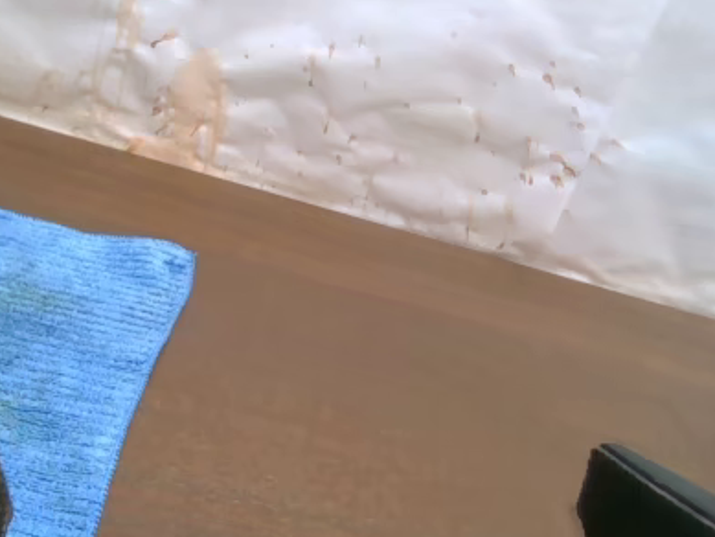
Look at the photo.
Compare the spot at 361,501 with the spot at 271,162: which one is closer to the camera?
The spot at 361,501

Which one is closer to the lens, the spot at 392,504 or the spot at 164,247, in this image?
The spot at 392,504

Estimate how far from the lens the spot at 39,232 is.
~0.406 m

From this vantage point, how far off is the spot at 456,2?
~0.546 m

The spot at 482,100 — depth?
~0.584 m

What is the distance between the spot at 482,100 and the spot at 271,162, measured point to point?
~0.212 m

